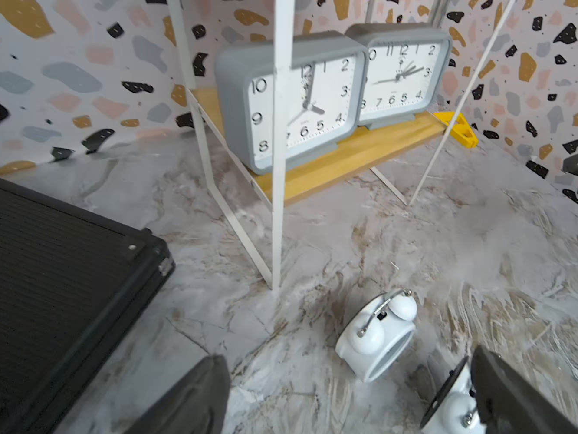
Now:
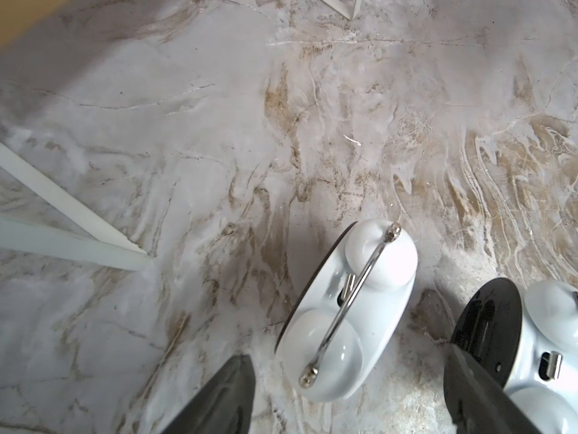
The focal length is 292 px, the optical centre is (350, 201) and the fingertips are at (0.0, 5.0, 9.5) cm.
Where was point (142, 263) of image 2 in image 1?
[274, 287]
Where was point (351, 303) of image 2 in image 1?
[383, 317]
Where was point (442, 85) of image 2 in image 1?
[453, 253]
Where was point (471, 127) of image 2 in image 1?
[468, 281]
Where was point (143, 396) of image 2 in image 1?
[253, 354]
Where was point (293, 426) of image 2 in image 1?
[324, 410]
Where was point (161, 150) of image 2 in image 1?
[297, 238]
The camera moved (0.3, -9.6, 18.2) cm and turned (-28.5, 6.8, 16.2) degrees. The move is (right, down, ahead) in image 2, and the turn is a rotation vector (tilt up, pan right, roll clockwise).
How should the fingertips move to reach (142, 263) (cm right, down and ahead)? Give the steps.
In image 1: (274, 287)
Lens distortion: small
With the camera's turn undone = (274, 287) rotated by (28.5, -6.8, -16.2) degrees = (246, 164)
Shift in x = 246 - 142 = 104 px
Pixels from centre = 246 - 350 = -104 px
Depth = (focal length * move right - pixels from centre * move ahead) / shift = (292 * 0.3 - (-104) * 18.2) / 104 = (87.6 - (-1892.8)) / 104 = 1980.4 / 104 = 19.0 cm
Right of the camera ~ -13.5 cm
Down from the camera ~ 3.7 cm
Offset = (right, down, depth) - fingertips = (-13.5, 3.7, 19.0) - (0.0, 5.0, 9.5) = (-13.5, -1.3, 9.5) cm
If I closed now, would that point be between the fingertips? no
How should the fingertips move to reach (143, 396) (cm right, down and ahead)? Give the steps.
In image 1: (253, 354)
Lens distortion: small
With the camera's turn undone = (253, 354) rotated by (28.5, -6.8, -16.2) degrees = (252, 223)
Shift in y = 223 - 396 = -173 px
Pixels from centre = 223 - 201 = 22 px
Depth = (focal length * move down - pixels from centre * move ahead) / shift = (292 * (-9.6) - 22 * 18.2) / (-173) = (-2803.2 - 400.4) / (-173) = -3203.6 / (-173) = 18.5 cm
Right of the camera ~ -13.2 cm
Down from the camera ~ 11.5 cm
Offset = (right, down, depth) - fingertips = (-13.2, 11.5, 18.5) - (0.0, 5.0, 9.5) = (-13.2, 6.5, 9.0) cm
If I closed now, would that point be between the fingertips? no
